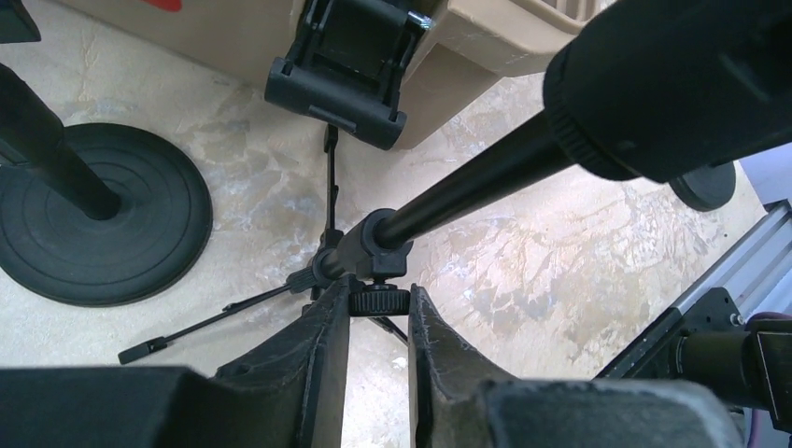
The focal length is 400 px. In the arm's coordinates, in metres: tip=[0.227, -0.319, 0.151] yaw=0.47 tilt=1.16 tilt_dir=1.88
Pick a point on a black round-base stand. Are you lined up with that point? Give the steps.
Black round-base stand: at (89, 261)
Going straight down, the gripper lands at: (380, 293)
Offset right in the image ~ -0.129 m
Offset up in the image ~ 0.024 m
Image right, in the arm's axes = (cos(yaw), sin(yaw)) = (cos(0.47), sin(0.47)) = (0.892, 0.453)
Image up, in the arm's axes = (-sin(yaw), cos(yaw)) = (-0.453, 0.892)
Move = offset right * image right + offset up * image up = -0.129 * (0.892, 0.453) + 0.024 * (-0.453, 0.892) = (-0.126, -0.037) m
New position = tip + move = (0.227, -0.319) + (-0.126, -0.037) = (0.101, -0.356) m
Length of the move = sqrt((-0.126)**2 + (-0.037)**2) = 0.131 m
Lined up (within 0.02 m)? 0.131 >= 0.02, so no
